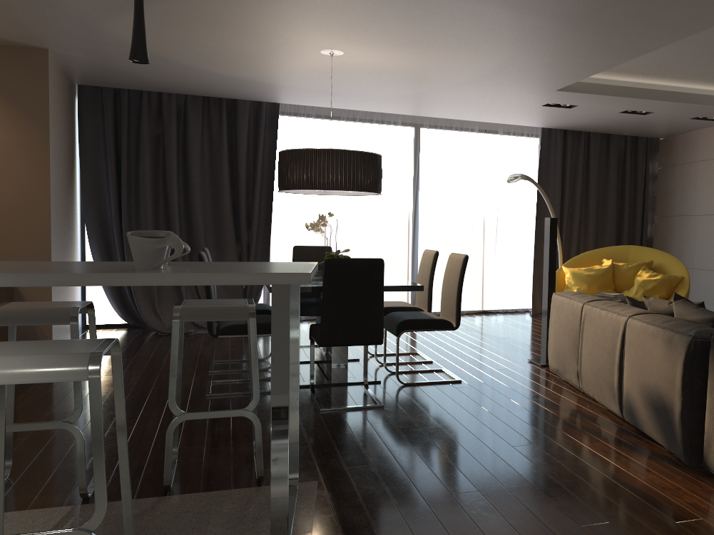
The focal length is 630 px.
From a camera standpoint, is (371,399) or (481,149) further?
(481,149)

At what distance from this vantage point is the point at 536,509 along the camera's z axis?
255cm

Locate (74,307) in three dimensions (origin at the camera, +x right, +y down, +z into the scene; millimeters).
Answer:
(-1170, 166, 2764)

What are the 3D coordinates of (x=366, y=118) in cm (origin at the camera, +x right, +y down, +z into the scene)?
(13, -185, 780)

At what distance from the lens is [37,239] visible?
5.28m

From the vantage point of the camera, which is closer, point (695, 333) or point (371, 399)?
point (695, 333)

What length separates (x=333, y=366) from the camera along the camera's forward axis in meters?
4.61

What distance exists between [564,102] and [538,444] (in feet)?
13.9

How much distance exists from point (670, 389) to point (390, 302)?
113 inches

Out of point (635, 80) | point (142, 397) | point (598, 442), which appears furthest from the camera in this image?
point (635, 80)

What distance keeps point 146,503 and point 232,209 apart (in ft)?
16.1

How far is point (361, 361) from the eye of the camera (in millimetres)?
5428

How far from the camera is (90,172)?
22.5 feet

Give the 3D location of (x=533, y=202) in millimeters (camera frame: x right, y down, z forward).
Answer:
(2466, -907, 8550)

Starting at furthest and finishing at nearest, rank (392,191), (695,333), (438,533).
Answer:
(392,191) > (695,333) > (438,533)

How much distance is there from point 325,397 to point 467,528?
6.60 feet

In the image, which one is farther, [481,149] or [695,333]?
[481,149]

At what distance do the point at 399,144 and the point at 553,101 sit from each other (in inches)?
85.8

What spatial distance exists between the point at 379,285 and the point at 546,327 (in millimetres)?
2020

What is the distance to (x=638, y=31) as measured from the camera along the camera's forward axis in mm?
4002

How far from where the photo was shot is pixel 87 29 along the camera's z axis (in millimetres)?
4616

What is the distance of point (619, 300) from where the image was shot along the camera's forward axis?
5265 mm

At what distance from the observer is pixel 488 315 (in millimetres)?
8245
